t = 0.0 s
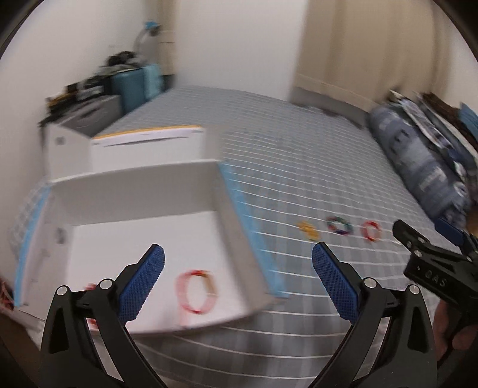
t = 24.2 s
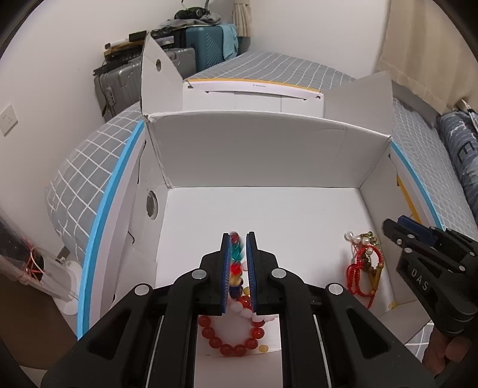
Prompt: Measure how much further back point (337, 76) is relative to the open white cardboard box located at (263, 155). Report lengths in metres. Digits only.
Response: 0.556

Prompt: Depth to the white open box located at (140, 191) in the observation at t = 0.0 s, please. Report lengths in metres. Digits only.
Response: 0.285

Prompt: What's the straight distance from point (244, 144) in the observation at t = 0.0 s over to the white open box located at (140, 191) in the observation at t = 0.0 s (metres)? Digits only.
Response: 0.449

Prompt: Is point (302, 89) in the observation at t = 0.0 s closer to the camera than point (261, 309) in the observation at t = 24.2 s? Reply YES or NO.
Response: NO.

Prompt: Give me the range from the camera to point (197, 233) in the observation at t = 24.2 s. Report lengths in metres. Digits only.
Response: 0.222

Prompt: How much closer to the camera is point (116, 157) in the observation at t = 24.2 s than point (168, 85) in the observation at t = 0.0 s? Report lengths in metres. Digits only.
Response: 0.853

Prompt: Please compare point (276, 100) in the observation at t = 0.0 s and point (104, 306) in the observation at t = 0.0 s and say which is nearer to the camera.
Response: point (104, 306) in the observation at t = 0.0 s

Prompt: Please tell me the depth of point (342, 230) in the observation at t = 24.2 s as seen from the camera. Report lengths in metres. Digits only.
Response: 0.233

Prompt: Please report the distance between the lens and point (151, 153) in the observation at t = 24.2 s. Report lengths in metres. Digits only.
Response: 0.190

